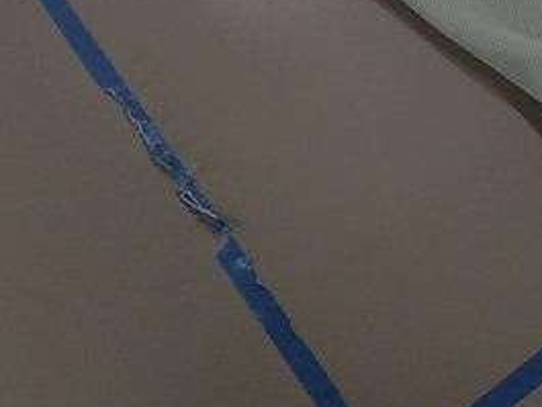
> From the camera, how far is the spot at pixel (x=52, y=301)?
Around 399 mm.
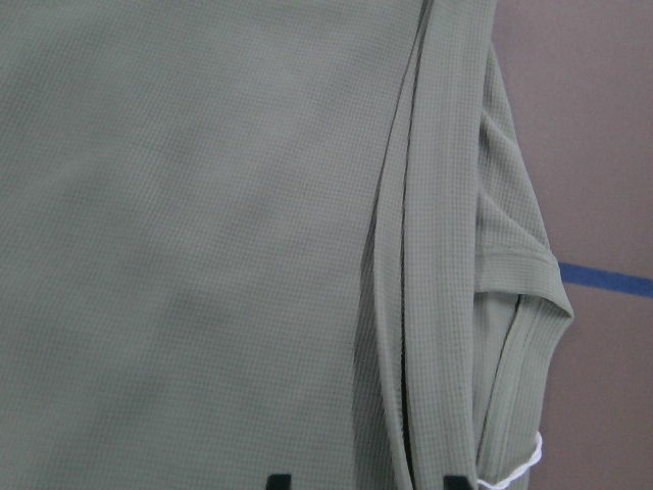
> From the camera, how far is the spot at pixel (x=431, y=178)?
Around 235 mm.
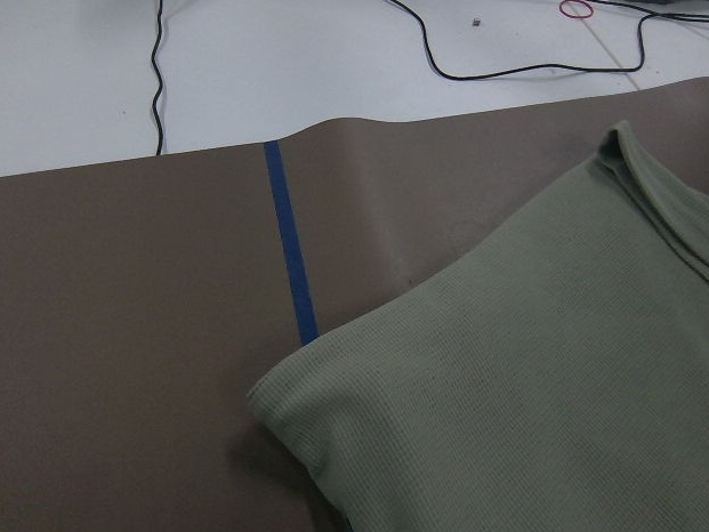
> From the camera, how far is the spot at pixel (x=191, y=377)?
Around 270 mm.
